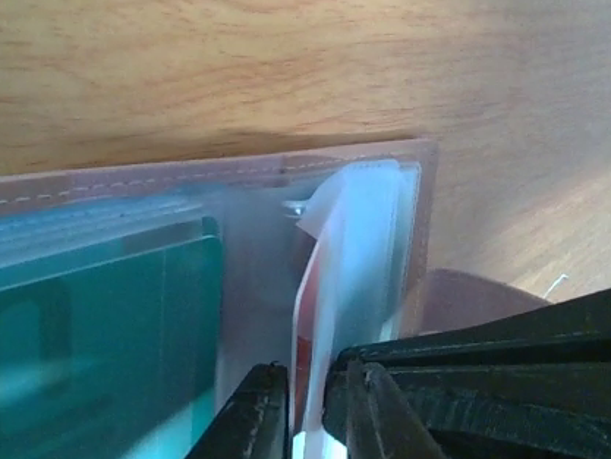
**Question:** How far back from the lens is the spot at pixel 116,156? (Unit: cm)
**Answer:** 9.0

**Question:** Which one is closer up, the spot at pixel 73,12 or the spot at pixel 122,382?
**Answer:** spot at pixel 73,12

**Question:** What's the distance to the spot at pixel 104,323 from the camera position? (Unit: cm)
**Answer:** 9.4

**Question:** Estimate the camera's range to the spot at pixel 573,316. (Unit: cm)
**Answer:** 13.4

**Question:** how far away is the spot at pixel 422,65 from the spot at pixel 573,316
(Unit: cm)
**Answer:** 7.1

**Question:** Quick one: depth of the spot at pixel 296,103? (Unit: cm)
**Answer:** 11.6

